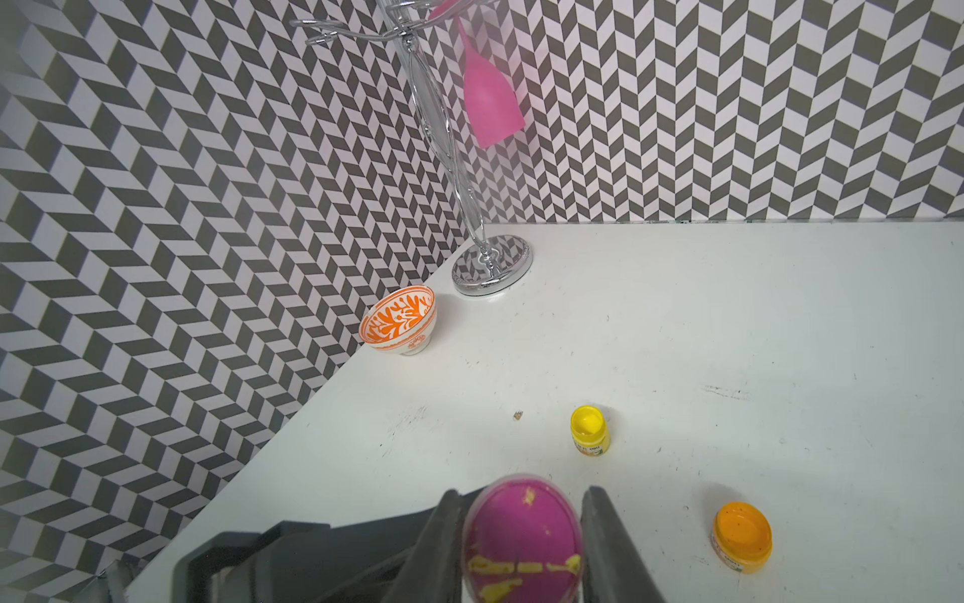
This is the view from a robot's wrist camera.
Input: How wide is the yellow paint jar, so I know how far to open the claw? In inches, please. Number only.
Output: 1.2
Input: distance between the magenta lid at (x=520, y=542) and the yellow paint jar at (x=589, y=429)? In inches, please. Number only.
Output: 8.6
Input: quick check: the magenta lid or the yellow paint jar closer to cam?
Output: magenta lid
